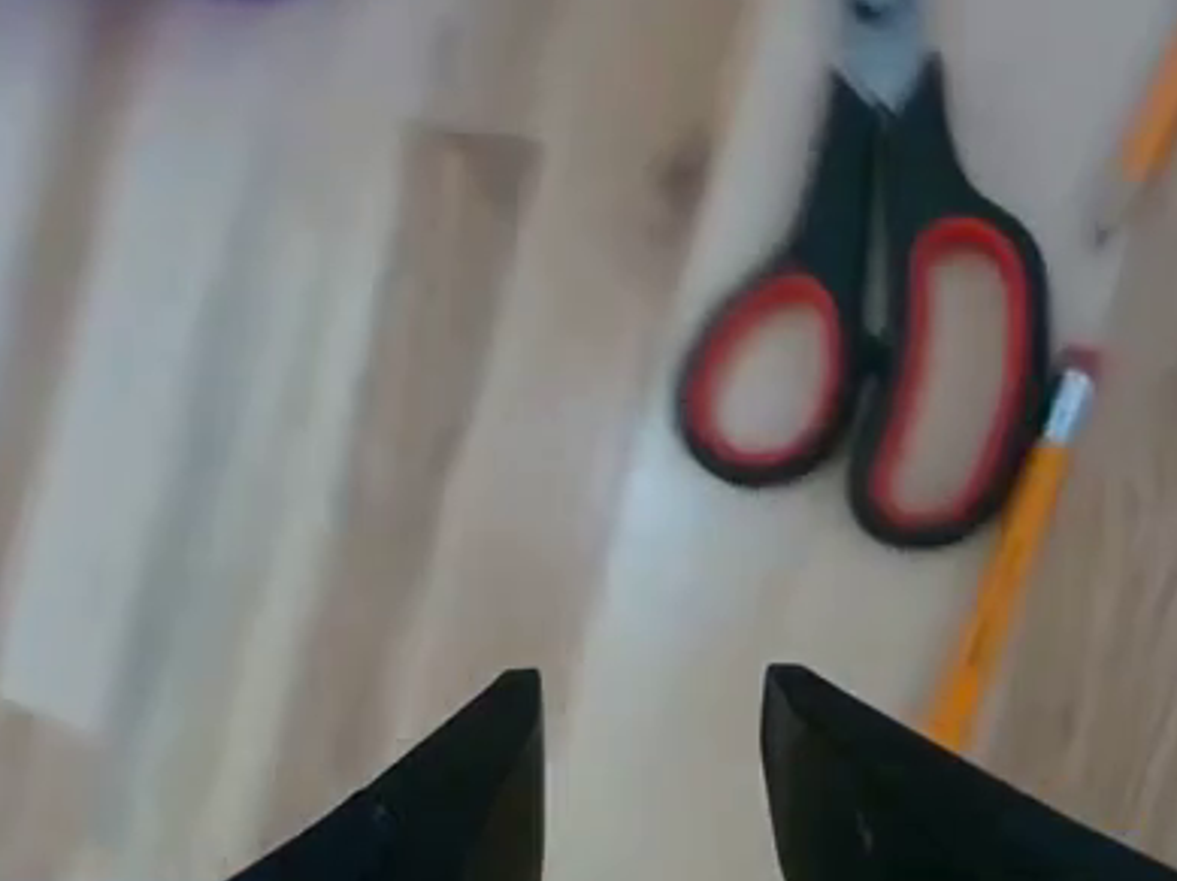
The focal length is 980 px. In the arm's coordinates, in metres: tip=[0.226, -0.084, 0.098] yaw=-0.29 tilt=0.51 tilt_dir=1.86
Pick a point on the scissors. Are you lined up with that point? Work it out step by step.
Scissors: at (900, 216)
Where the gripper would land: (768, 667)
Gap right in the image: about 0.030 m
Gap up in the image: about 0.095 m
Image right, in the arm's axes = (cos(yaw), sin(yaw)) = (cos(-0.29), sin(-0.29)) = (0.958, -0.286)
Image up, in the arm's axes = (-sin(yaw), cos(yaw)) = (0.286, 0.958)
Move = gap right * image right + gap up * image up = 0.030 * (0.958, -0.286) + 0.095 * (0.286, 0.958) = (0.056, 0.082) m
New position = tip + move = (0.226, -0.084) + (0.056, 0.082) = (0.282, -0.002) m
Distance to move = sqrt(0.056^2 + 0.082^2) = 0.099 m
Lined up (within 0.02 m)? 0.099 >= 0.02, so no
